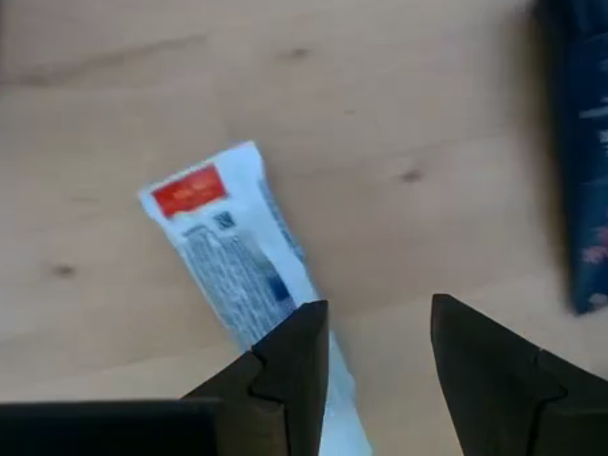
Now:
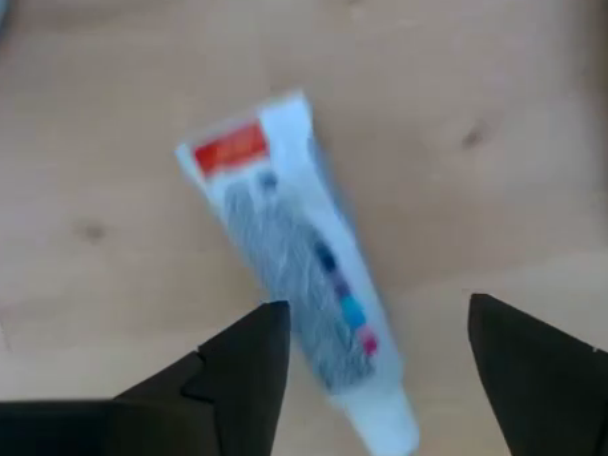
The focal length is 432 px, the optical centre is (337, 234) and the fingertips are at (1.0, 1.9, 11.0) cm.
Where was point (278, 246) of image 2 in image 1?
[235, 278]
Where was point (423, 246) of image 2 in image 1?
[371, 273]
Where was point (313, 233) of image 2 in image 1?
[266, 264]
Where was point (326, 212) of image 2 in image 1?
[278, 244]
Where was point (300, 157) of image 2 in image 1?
[253, 195]
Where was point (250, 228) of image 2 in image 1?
[209, 261]
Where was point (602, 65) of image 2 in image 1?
[523, 107]
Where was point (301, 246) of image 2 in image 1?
[256, 278]
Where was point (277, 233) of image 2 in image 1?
[234, 265]
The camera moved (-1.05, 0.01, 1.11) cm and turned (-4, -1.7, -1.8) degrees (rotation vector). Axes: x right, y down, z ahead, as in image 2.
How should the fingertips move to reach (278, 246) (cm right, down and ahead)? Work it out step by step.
In image 1: (235, 278)
Lens distortion: small
With the camera's turn undone = (235, 278) rotated by (4, 1.7, 1.8) degrees = (248, 245)
Disparity in x = 248 - 278 = -30 px
Pixels from centre = 248 - 337 = -89 px
Depth = (focal length × move right - pixels from centre × move ahead) / disparity = (432 × (-1.05) - (-89) × 1.11) / (-30) = (-453.6 - (-98.79)) / (-30) = -354.81 / (-30) = 11.8 cm
Right of the camera = (x - centre x) × depth / focal length = (278 - 337) × 11.8 / 432 = -1.6 cm
Down from the camera = (y - centre y) × depth / focal length = (246 - 234) × 11.8 / 432 = 0.3 cm
From the fingertips = (right, down, depth) - fingertips = (-1.6, 0.3, 11.8) - (1.0, 1.9, 11.0) = (-2.6, -1.6, 0.8) cm
Between the fingers? maybe
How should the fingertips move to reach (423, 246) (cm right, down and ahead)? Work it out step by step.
In image 1: (371, 273)
Lens distortion: small
With the camera's turn undone = (371, 273) rotated by (4, 1.7, 1.8) degrees = (383, 244)
Disparity in x = 383 - 423 = -40 px
Pixels from centre = 383 - 337 = 46 px
Depth = (focal length × move right - pixels from centre × move ahead) / disparity = (432 × (-1.05) - 46 × 1.11) / (-40) = (-453.6 - 51.06) / (-40) = -504.66 / (-40) = 12.6 cm
Right of the camera = (x - centre x) × depth / focal length = (423 - 337) × 12.6 / 432 = 2.5 cm
Down from the camera = (y - centre y) × depth / focal length = (246 - 234) × 12.6 / 432 = 0.3 cm
From the fingertips = (right, down, depth) - fingertips = (2.5, 0.3, 12.6) - (1.0, 1.9, 11.0) = (1.5, -1.6, 1.6) cm
Between the fingers? no
